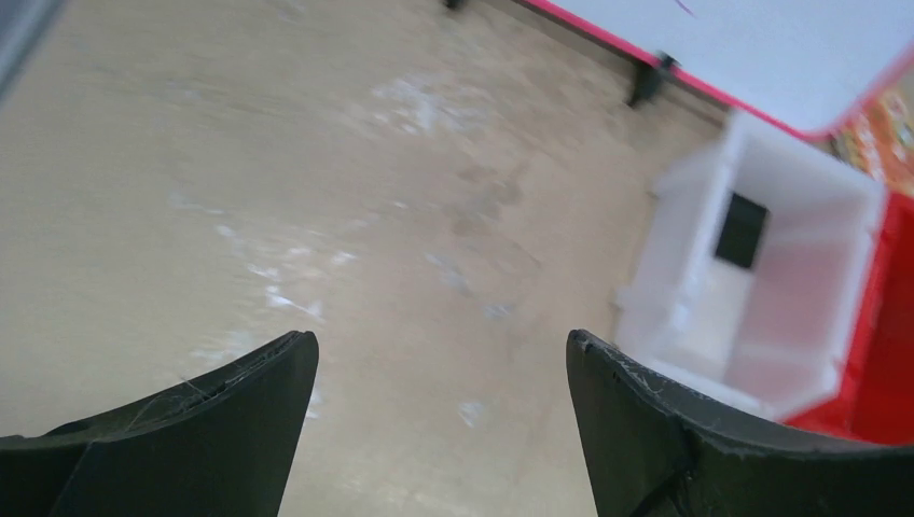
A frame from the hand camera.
If the goal is to get the black card near (742, 231) farther from the photo's vertical midline, should I tap its left or right side?
left
Measuring the black card near (742, 231)'s sideways offset from the gripper along the camera's left-to-right axis, is it negative or positive?
positive
When the white bin near (690, 280) is dragged toward the photo's centre, which side of it trails, right or left?
right
